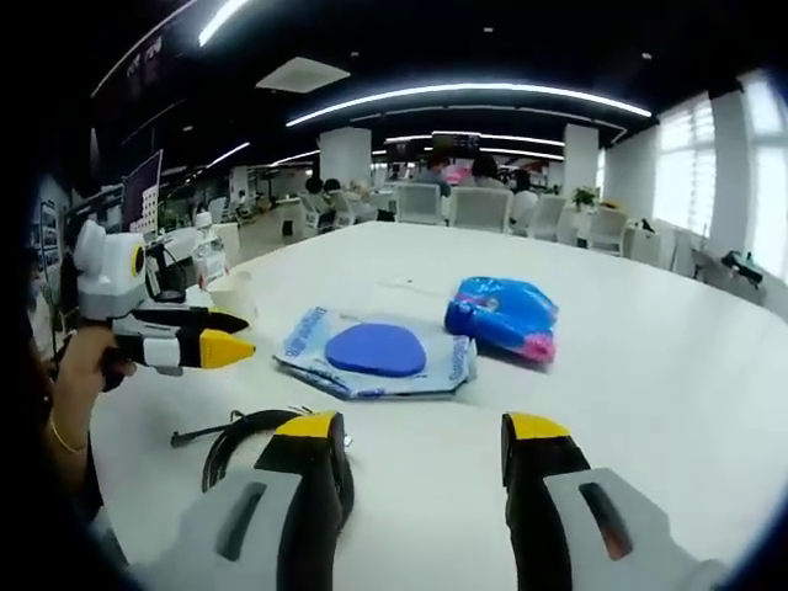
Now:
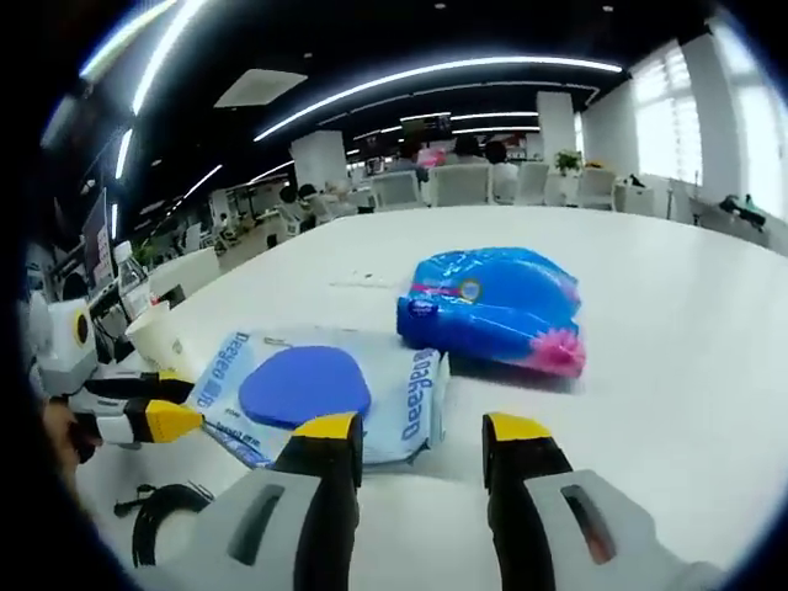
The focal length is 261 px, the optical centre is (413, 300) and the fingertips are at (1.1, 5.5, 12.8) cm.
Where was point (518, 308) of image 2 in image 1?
[520, 318]
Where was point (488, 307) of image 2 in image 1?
[502, 315]
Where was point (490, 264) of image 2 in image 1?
[507, 289]
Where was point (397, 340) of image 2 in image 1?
[442, 328]
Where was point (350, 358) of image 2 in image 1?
[412, 335]
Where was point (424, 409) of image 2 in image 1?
[464, 364]
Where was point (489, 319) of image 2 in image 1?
[502, 322]
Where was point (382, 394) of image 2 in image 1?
[434, 358]
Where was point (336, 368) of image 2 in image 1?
[403, 340]
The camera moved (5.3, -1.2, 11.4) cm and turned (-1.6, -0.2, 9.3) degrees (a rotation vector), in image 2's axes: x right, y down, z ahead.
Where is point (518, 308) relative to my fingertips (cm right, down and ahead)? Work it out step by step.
In image 1: (520, 318)
Lens distortion: small
Without the rotation = (520, 318) rotated by (1.6, 0.2, -9.3) degrees = (522, 293)
Shift in y = 293 - 308 = -15 px
Pixels from centre = 293 - 300 = -7 px
Depth = (focal length · move down - pixels from centre · move ahead) / shift = (261 · (-1.2) - (-7) · 11.4) / (-15) = (-313.2 - (-79.8)) / (-15) = -233.4 / (-15) = 15.6 cm
Right of the camera ≈ 6.6 cm
Down from the camera ≈ 0.5 cm
From the fingertips = (right, down, depth) - fingertips = (6.6, 0.5, 15.6) - (1.1, 5.5, 12.8) = (5.5, -5.0, 2.8) cm
If I closed now, would that point be between the fingertips? no
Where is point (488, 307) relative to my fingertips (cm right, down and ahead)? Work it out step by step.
In image 1: (502, 315)
Lens distortion: too large to triangulate
Estimated depth ≈ 17.6 cm
Right of the camera = (x - centre x) · depth / focal length = (488 - 413) · 17.6 / 261 = 5.1 cm
Down from the camera = (y - centre y) · depth / focal length = (307 - 300) · 17.6 / 261 = 0.5 cm
From the fingertips = (right, down, depth) - fingertips = (5.1, 0.5, 17.6) - (1.1, 5.5, 12.8) = (4.0, -5.0, 4.8) cm
If I closed now, would that point be between the fingertips? no
